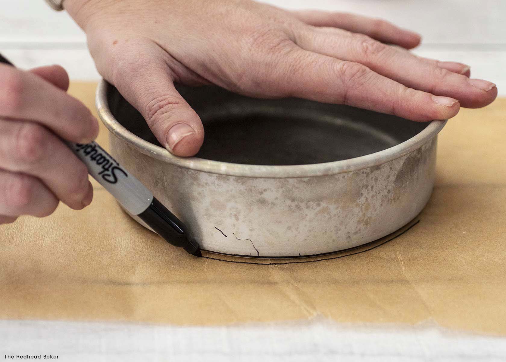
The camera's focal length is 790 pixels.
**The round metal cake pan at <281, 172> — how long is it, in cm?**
It's about 15.3 centimetres long.

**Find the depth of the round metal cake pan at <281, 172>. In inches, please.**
It's about 13.7 inches away.

